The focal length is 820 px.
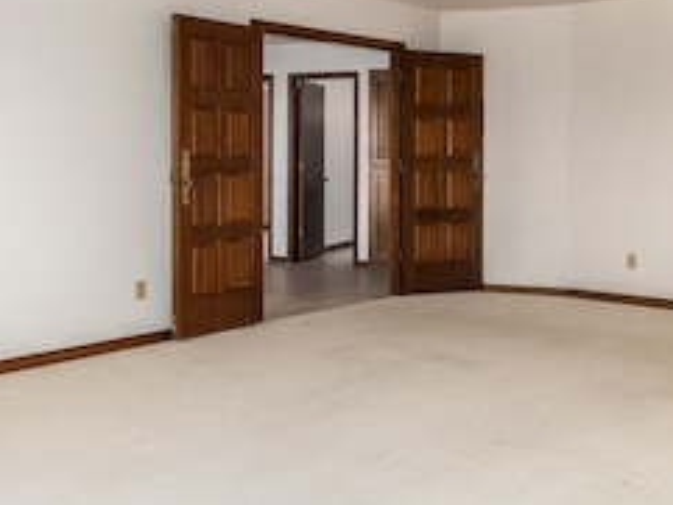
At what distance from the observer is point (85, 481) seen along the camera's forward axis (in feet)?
10.4

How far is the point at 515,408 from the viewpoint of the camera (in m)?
3.96

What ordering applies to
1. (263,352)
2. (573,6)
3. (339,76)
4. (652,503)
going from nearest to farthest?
(652,503) < (263,352) < (573,6) < (339,76)

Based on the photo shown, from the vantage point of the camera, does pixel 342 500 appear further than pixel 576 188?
No

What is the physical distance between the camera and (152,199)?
17.6 ft

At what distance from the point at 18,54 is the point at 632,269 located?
4.89 meters

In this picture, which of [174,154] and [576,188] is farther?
[576,188]

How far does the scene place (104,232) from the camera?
517 centimetres

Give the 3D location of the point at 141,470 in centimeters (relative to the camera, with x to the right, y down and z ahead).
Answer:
(-74, 81, 327)

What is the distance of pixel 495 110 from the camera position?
718 cm

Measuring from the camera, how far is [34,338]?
491 centimetres

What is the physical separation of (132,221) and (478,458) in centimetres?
290

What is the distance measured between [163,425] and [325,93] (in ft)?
21.0

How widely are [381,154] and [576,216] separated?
2.47 meters

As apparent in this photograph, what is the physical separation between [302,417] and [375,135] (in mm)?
5312

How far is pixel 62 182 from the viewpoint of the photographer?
16.2 ft

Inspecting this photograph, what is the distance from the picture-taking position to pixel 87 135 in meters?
5.01

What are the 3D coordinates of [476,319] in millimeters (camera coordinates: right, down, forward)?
(1015, 456, 5986)

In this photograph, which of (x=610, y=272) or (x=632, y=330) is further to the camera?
(x=610, y=272)

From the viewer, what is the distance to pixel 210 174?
5.48 metres

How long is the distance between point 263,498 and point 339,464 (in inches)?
15.7

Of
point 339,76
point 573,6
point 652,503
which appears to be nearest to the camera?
point 652,503

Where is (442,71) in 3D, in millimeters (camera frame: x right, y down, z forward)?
(926, -1593, 6933)
